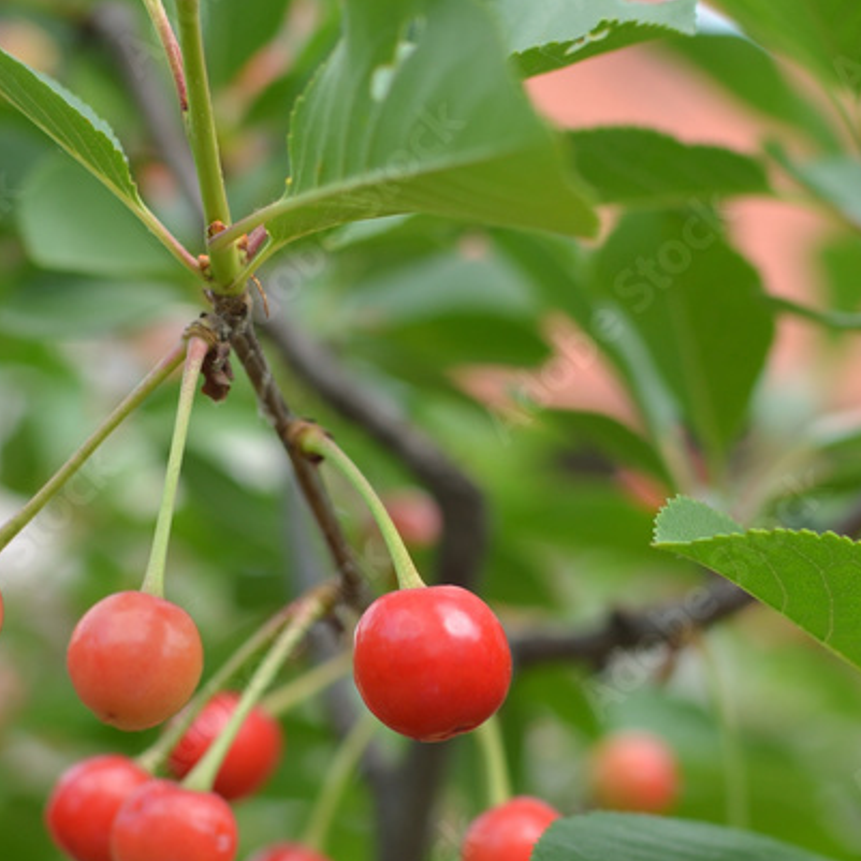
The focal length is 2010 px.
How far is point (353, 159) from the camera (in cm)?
19.4
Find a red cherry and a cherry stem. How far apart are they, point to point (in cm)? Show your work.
Red cherry: pixel (430, 662), depth: about 20.7 cm
Cherry stem: pixel (174, 467), depth: about 21.1 cm
Offset across the image: about 3.4 cm
Depth offset = 21.1 - 20.7 = 0.4 cm
Distance = sqrt(offset across the image^2 + depth offset^2) = sqrt(3.4^2 + 0.4^2) = 3.4 cm
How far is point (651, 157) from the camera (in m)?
0.291
